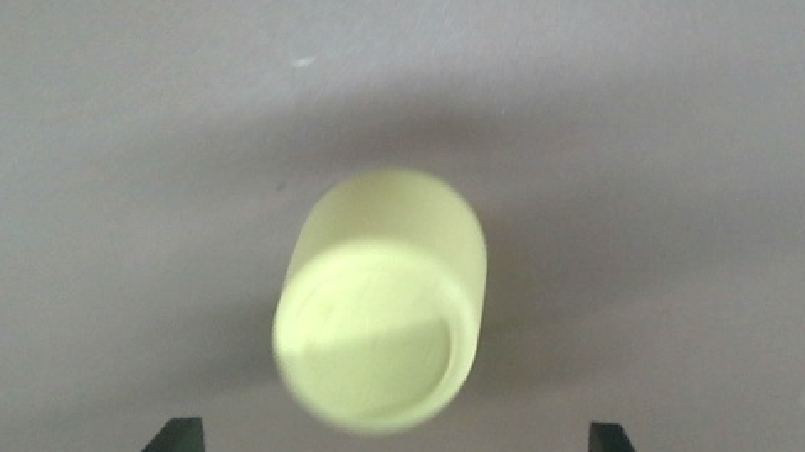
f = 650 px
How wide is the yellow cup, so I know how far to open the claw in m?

Approximately 0.056 metres.

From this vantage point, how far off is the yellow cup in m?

Approximately 0.176 metres.

